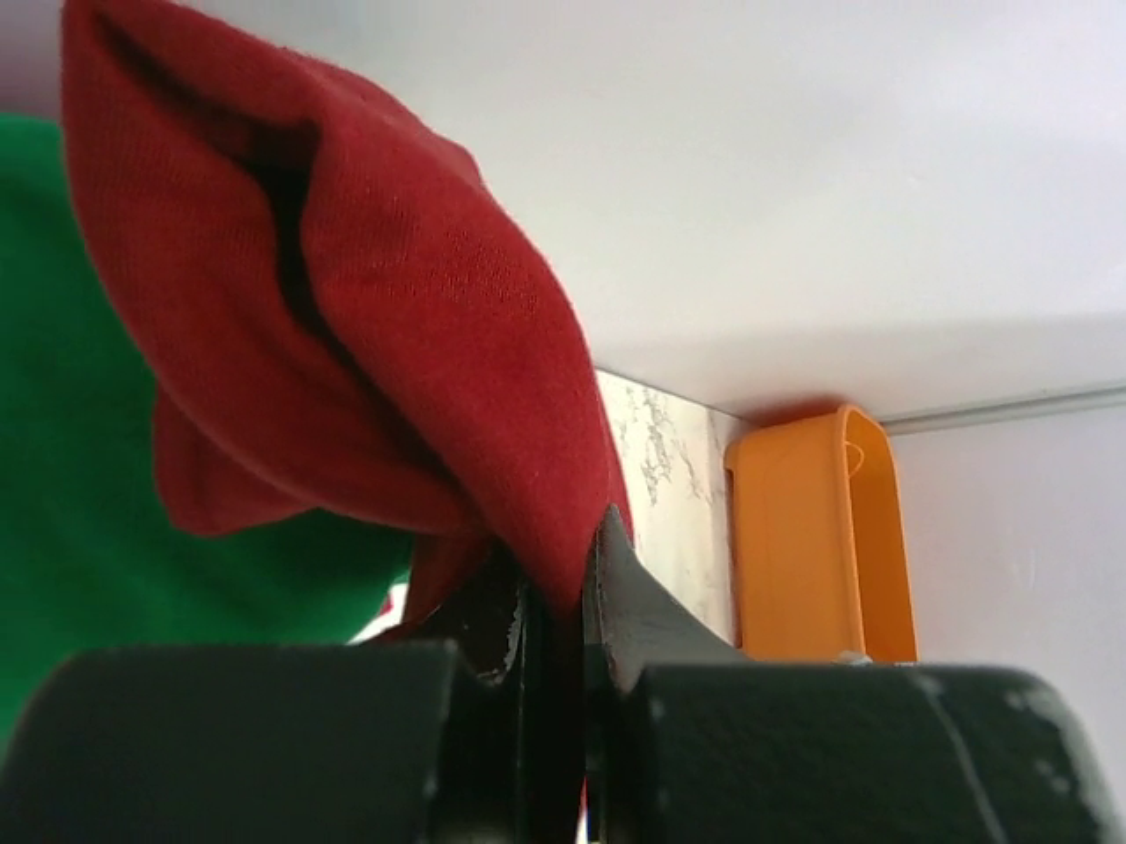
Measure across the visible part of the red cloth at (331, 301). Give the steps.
Physical span ~ 6.3 cm
Edges: (145, 356), (528, 243)
Span in the image = sqrt((528 - 145)**2 + (356 - 243)**2) = 399 px
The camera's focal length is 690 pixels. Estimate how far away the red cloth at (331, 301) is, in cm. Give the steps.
Distance from the camera = focal length * physical span / span in the image = 690 * 6.3 / 399 = 10.9 cm
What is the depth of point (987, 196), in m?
0.411
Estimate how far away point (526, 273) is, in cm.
11.1
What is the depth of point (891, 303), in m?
0.576
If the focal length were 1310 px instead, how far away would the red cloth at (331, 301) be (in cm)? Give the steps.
Distance from the camera = focal length * physical span / span in the image = 1310 * 6.3 / 399 = 20.7 cm
